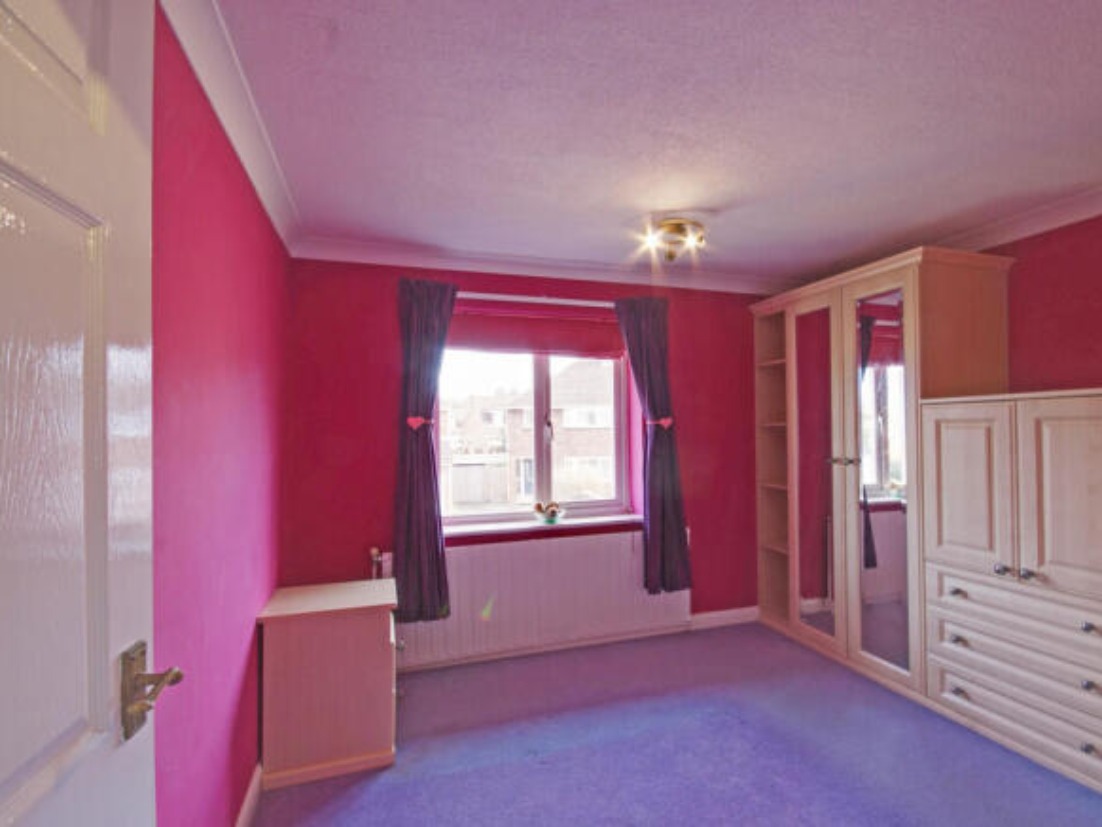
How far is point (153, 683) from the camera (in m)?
0.680
